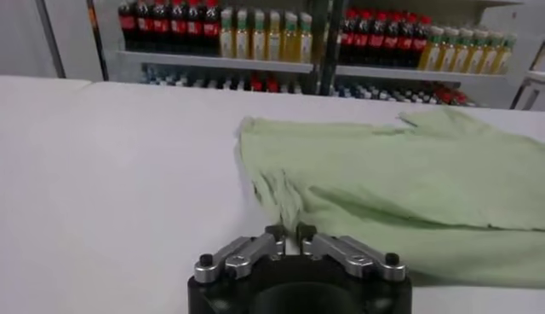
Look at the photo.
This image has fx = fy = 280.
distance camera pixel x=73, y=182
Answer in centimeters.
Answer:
34.9 cm
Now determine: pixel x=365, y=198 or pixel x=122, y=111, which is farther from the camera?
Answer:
pixel x=122, y=111
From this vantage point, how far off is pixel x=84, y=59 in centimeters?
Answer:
179.5 cm
